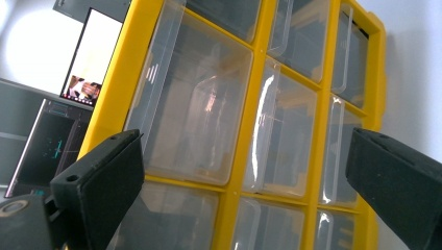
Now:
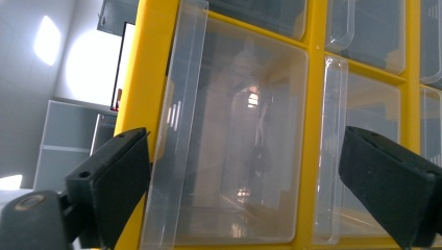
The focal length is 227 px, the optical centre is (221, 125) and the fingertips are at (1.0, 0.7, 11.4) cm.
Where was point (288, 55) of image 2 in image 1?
[240, 53]
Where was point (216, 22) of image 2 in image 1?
[189, 17]
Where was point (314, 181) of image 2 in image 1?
[247, 152]
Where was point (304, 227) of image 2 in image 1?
[236, 179]
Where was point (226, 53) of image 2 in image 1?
[194, 45]
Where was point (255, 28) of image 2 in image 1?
[219, 28]
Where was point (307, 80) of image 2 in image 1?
[250, 73]
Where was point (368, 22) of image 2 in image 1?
[300, 41]
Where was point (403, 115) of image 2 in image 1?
[318, 113]
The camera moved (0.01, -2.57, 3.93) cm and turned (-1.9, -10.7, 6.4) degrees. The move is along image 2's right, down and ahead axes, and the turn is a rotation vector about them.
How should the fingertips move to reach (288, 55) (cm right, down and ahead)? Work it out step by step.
Same point in image 1: (240, 53)
Lens distortion: small
With the camera's turn undone = (240, 53) rotated by (1.9, 10.7, -6.4) degrees = (275, 38)
Disparity in y = 38 - 55 = -17 px
Pixels from centre = 38 - 125 = -87 px
Depth = (focal length × move down - pixels from centre × move ahead) / disparity = (227 × (-2.57) - (-87) × 3.93) / (-17) = (-583.39 - (-341.91)) / (-17) = -241.48 / (-17) = 14.2 cm
Right of the camera = (x - centre x) × depth / focal length = (288 - 221) × 14.2 / 227 = 4.2 cm
Down from the camera = (y - centre y) × depth / focal length = (55 - 125) × 14.2 / 227 = -4.4 cm
Offset = (right, down, depth) - fingertips = (4.2, -4.4, 14.2) - (1.0, 0.7, 11.4) = (3.2, -5.1, 2.8) cm
Between the fingers? no
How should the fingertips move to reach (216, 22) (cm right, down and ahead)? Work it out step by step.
Same point in image 1: (189, 17)
Lens distortion: small
With the camera's turn undone = (189, 17) rotated by (1.9, 10.7, -6.4) degrees = (219, 11)
Disparity in y = 11 - 22 = -11 px
Pixels from centre = 11 - 125 = -114 px
Depth = (focal length × move down - pixels from centre × move ahead) / disparity = (227 × (-2.57) - (-114) × 3.93) / (-11) = (-583.39 - (-448.02)) / (-11) = -135.37 / (-11) = 12.3 cm
Right of the camera = (x - centre x) × depth / focal length = (216 - 221) × 12.3 / 227 = -0.3 cm
Down from the camera = (y - centre y) × depth / focal length = (22 - 125) × 12.3 / 227 = -5.6 cm
Offset = (right, down, depth) - fingertips = (-0.3, -5.6, 12.3) - (1.0, 0.7, 11.4) = (-1.3, -6.3, 0.9) cm
Between the fingers? no
